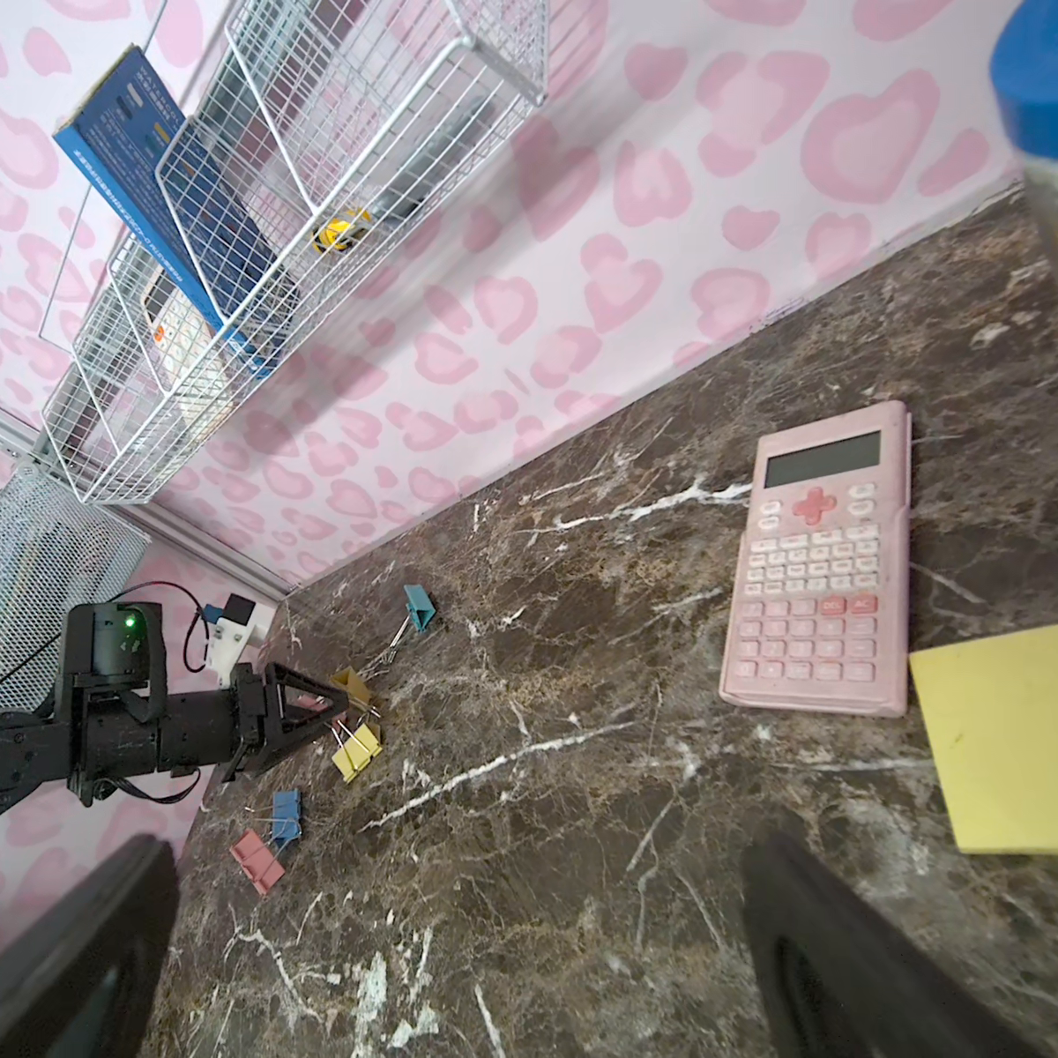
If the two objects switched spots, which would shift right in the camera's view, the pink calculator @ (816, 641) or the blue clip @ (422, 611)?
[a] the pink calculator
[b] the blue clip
b

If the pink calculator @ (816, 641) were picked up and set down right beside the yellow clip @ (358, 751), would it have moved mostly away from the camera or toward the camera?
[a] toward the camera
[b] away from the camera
b

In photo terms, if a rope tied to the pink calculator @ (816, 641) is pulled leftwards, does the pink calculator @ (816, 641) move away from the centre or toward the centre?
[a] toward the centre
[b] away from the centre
a

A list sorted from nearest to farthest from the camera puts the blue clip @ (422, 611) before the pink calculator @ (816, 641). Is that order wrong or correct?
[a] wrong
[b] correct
a

